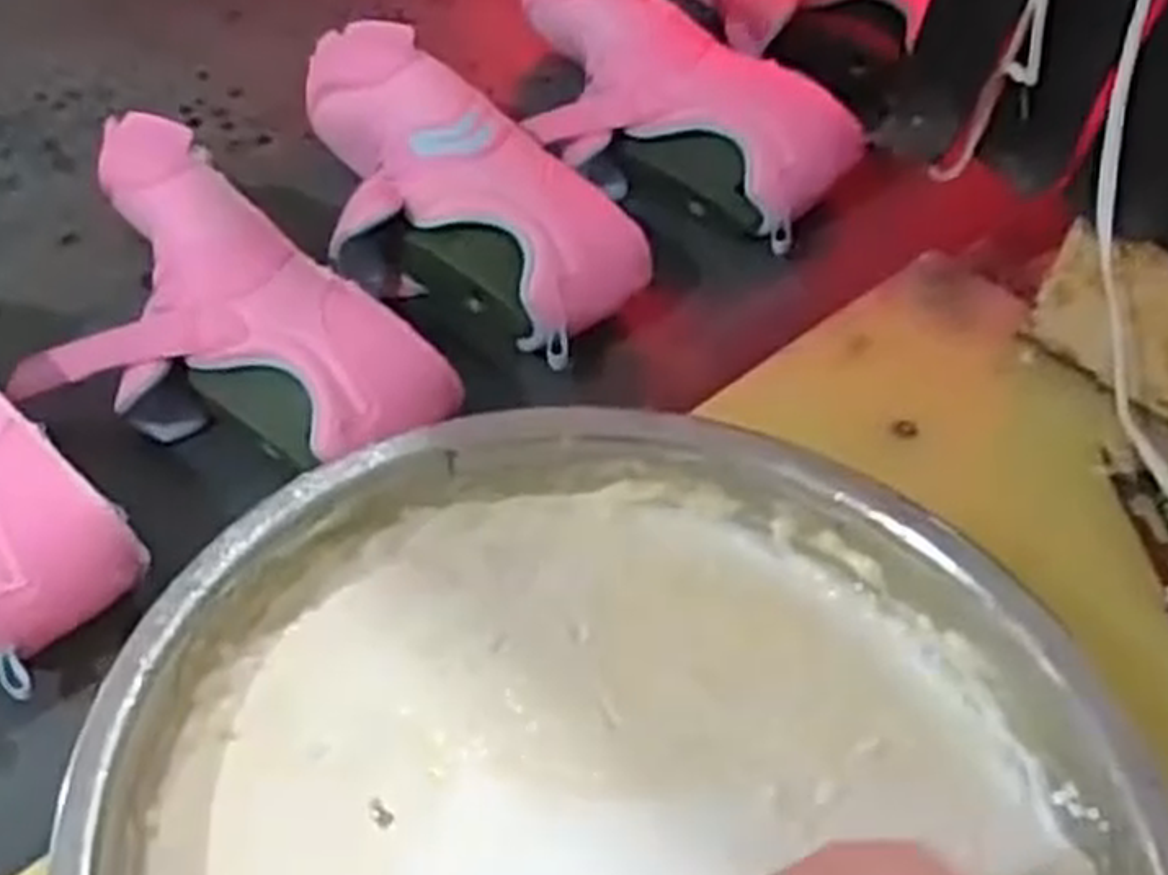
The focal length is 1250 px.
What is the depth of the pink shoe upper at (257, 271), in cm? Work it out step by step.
Opposite edges: (109, 118), (458, 410)
True span ≈ 24.2 cm
Span in pixels = √((458 − 109)² + (410 − 118)²) = 455 px
Distance from the camera = focal length × true span ÷ span in pixels = 1250 × 24.2 ÷ 455 = 66.5 cm
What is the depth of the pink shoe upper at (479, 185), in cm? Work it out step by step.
Opposite edges: (317, 41), (624, 304)
True span ≈ 24.1 cm
Span in pixels = √((624 − 317)² + (304 − 41)²) = 404 px
Distance from the camera = focal length × true span ÷ span in pixels = 1250 × 24.1 ÷ 404 = 74.6 cm
